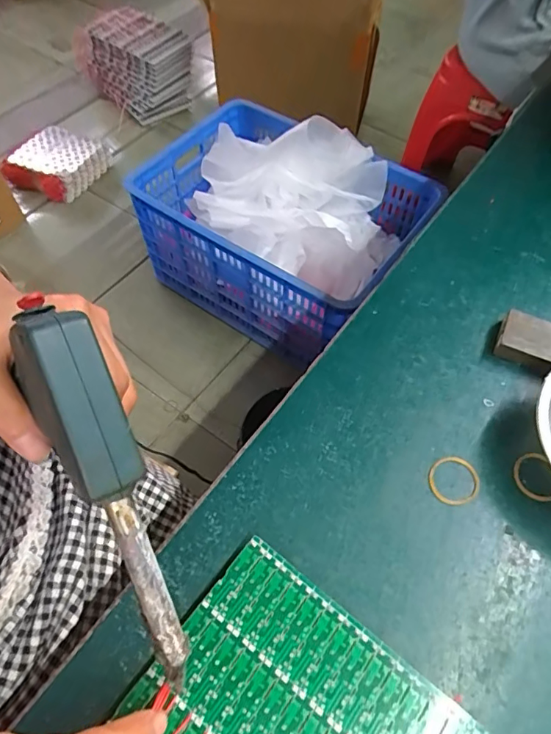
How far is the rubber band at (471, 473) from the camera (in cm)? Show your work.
Edge pixels: (427, 481), (480, 481)
Physical size: about 3.3 cm
Size in pixels = 480 - 427 = 53 px
Focal length: about 490 px
Distance from the camera = focal length * physical size / size in pixels = 490 * 3.3 / 53 = 30.5 cm
